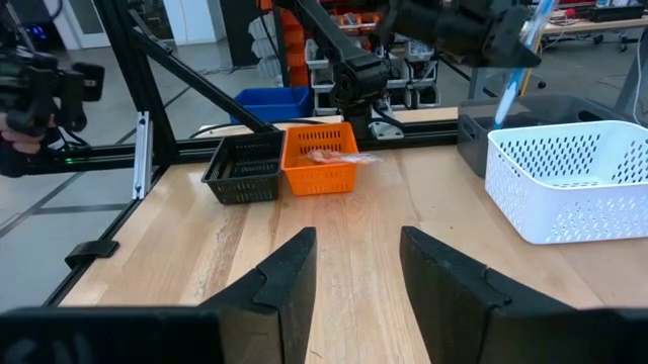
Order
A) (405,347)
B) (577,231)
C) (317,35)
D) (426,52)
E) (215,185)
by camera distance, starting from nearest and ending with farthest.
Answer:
(405,347), (577,231), (215,185), (317,35), (426,52)

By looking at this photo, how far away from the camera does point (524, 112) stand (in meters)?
0.567

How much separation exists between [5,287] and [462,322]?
2169mm

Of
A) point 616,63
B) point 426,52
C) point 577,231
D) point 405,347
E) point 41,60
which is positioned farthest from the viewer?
point 616,63

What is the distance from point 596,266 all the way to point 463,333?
382 millimetres

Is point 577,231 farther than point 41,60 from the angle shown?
Yes

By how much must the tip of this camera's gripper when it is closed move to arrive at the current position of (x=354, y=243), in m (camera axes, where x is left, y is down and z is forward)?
(-0.025, 0.055, 0.293)

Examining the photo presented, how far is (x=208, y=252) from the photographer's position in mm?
409

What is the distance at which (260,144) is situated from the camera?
0.578 metres

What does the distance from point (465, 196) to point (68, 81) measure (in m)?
0.497

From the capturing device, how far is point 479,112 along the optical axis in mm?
560

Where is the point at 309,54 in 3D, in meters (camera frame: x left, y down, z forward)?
(0.114, -0.906, 2.283)

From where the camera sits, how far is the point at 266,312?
53 millimetres

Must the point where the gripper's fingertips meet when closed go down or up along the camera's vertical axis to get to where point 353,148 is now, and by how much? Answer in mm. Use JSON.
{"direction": "up", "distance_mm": 74}

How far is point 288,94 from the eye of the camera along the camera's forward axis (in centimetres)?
230.7

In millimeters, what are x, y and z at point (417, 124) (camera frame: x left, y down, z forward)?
(-179, -114, 637)

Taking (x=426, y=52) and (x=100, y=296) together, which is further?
(x=426, y=52)

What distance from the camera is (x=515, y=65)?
37.1cm

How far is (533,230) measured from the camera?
0.364 meters

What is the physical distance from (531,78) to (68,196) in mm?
4119

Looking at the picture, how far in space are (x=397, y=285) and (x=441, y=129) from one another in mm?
378

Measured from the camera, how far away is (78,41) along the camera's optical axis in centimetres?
475.8

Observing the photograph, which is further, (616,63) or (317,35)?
(616,63)

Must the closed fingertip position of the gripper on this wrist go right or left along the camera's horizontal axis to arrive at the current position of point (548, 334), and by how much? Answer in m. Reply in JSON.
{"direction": "right", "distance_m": 0.020}

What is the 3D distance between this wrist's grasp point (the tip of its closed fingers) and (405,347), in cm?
22.5

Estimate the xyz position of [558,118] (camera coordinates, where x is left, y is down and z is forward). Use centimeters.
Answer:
(-39.7, -11.0, 55.2)

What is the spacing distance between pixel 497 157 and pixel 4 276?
2.202 meters
